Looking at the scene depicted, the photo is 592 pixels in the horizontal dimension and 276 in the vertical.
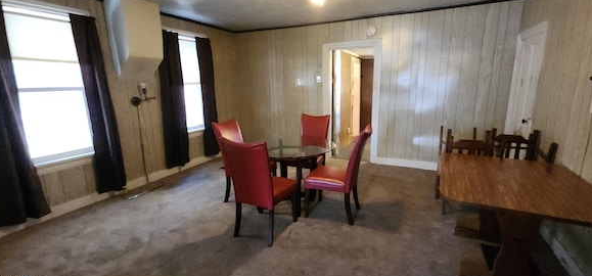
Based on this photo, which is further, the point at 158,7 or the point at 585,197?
the point at 158,7

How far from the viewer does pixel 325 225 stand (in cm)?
252

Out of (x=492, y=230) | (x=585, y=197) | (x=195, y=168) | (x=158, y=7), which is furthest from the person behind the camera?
(x=195, y=168)

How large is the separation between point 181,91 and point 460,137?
4.11 m

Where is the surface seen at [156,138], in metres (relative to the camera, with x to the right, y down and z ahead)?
(-1.97, 0.01, 3.89)

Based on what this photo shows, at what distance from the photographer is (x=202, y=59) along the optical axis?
14.5ft

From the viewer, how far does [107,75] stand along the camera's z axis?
10.6ft

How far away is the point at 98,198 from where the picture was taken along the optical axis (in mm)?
3223

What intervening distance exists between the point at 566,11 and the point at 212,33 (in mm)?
4449

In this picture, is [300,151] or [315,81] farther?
[315,81]

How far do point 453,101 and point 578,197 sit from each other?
99.4 inches

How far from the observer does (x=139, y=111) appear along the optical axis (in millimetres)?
3616

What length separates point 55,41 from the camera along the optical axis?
9.24ft

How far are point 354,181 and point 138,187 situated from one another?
284 cm

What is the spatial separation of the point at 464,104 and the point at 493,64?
58 cm

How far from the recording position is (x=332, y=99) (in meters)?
4.71

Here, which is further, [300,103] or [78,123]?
[300,103]

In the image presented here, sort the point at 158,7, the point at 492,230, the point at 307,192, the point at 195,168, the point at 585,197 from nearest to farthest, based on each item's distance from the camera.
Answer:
1. the point at 585,197
2. the point at 492,230
3. the point at 307,192
4. the point at 158,7
5. the point at 195,168

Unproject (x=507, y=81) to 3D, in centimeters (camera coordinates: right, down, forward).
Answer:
(268, -71, 339)

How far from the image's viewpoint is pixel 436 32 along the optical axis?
12.1 feet

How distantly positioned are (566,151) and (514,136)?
562 mm

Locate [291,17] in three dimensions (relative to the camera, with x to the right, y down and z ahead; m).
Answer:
(-0.05, -1.80, 4.10)

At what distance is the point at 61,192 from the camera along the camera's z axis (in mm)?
2913
